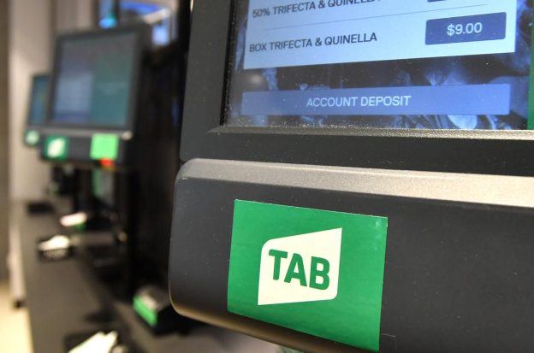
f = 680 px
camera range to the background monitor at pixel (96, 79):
1.85 metres
